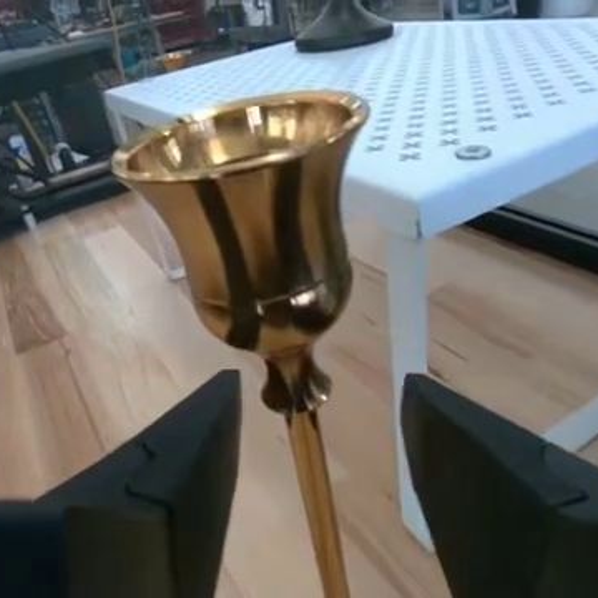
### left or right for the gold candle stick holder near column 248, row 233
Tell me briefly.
The gold candle stick holder near column 248, row 233 lies to the gripper's left.

